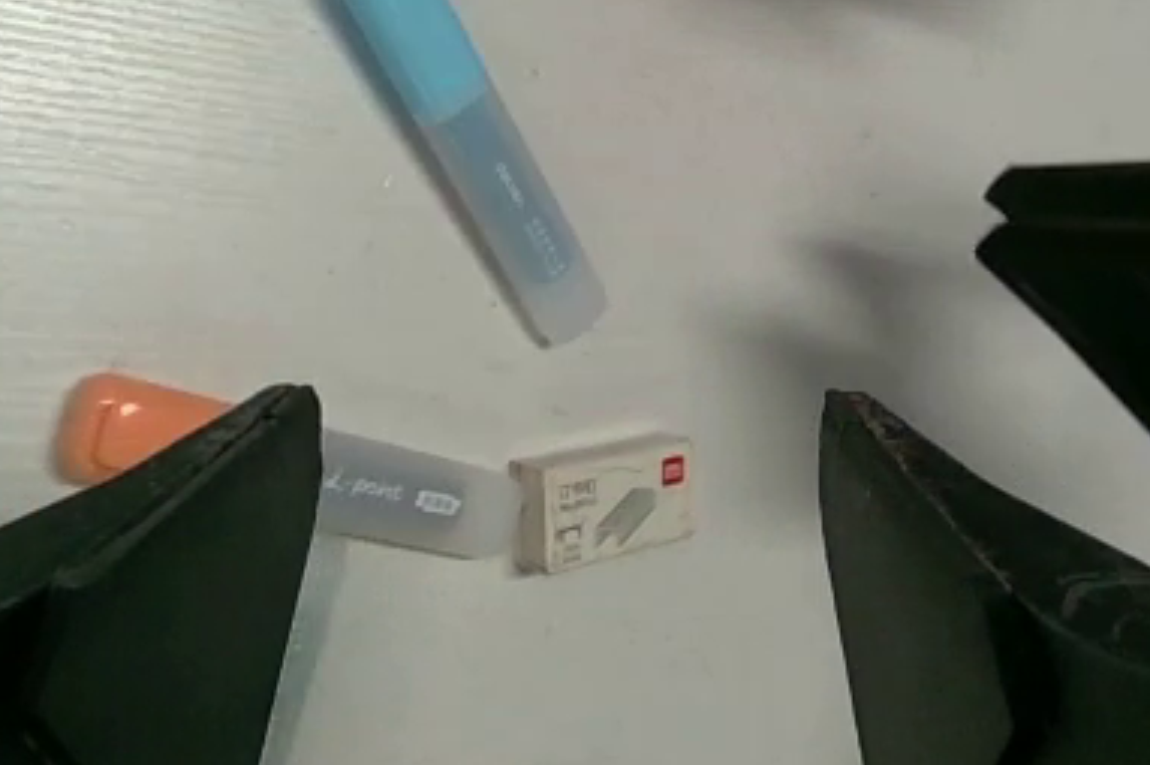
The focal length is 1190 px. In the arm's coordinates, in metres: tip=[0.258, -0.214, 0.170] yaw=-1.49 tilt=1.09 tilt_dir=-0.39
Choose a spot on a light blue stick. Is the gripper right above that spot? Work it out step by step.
Light blue stick: pixel (465, 182)
Spot straight below the gripper: (138, 369)
Error right in the picture ≈ 0.079 m
Error up in the picture ≈ 0.047 m
Picture right, in the arm's axes = (cos(yaw), sin(yaw)) = (cos(-1.49), sin(-1.49)) = (0.081, -0.997)
Picture up, in the arm's axes = (-sin(yaw), cos(yaw)) = (0.997, 0.081)
Move = error right × picture right + error up × picture up = 0.079 × (0.081, -0.997) + 0.047 × (0.997, 0.081) = (0.053, -0.075) m
Target = tip + move = (0.258, -0.214) + (0.053, -0.075) = (0.311, -0.289) m
Length of the move = √(0.053² + (-0.075)²) = 0.092 m
Lined up (within 0.02 m)? 0.092 ≥ 0.02, so no
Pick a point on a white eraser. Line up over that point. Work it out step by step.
White eraser: pixel (606, 501)
Spot straight below the gripper: (138, 369)
Error right in the picture ≈ 0.123 m
Error up in the picture ≈ -0.040 m
Picture right, in the arm's axes = (cos(yaw), sin(yaw)) = (cos(-1.49), sin(-1.49)) = (0.081, -0.997)
Picture up, in the arm's axes = (-sin(yaw), cos(yaw)) = (0.997, 0.081)
Move = error right × picture right + error up × picture up = 0.123 × (0.081, -0.997) + (-0.040) × (0.997, 0.081) = (-0.030, -0.126) m
Target = tip + move = (0.258, -0.214) + (-0.030, -0.126) = (0.228, -0.340) m
Length of the move = √((-0.030)² + (-0.126)²) = 0.130 m
Lined up to begin with (within 0.02 m)? 0.130 ≥ 0.02, so no
